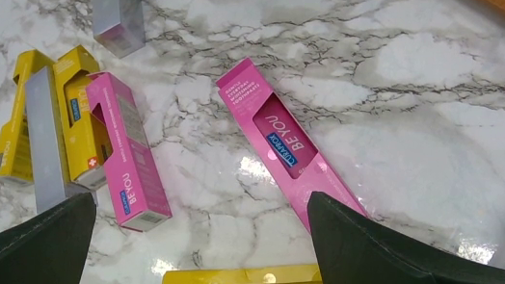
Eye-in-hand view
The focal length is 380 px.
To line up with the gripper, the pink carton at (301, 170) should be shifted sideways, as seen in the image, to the left.
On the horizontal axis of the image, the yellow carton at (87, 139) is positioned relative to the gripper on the left.
